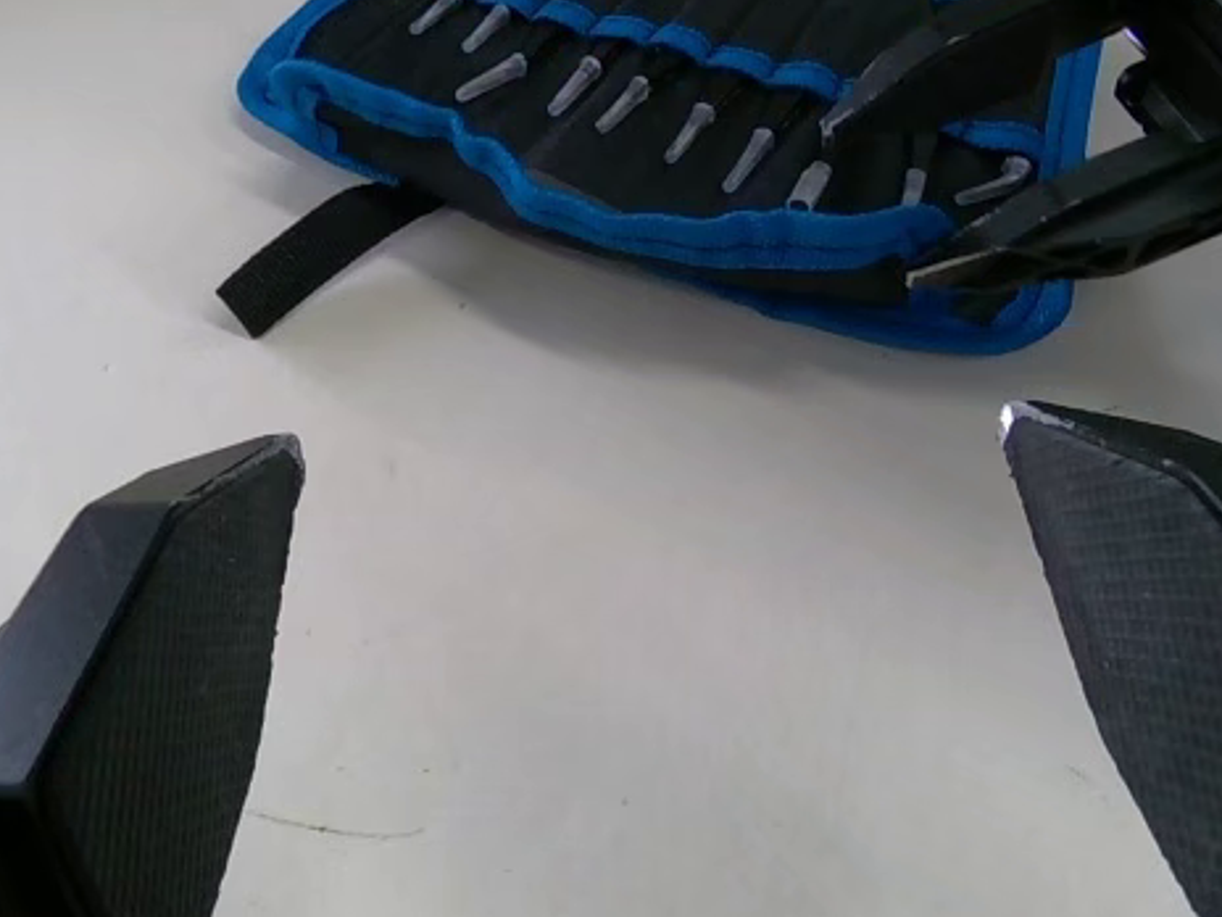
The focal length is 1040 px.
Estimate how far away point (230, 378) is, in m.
0.197
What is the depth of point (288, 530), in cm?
10.0
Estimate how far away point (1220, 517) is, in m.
0.070
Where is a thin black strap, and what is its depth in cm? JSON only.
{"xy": [362, 217], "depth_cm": 23.3}
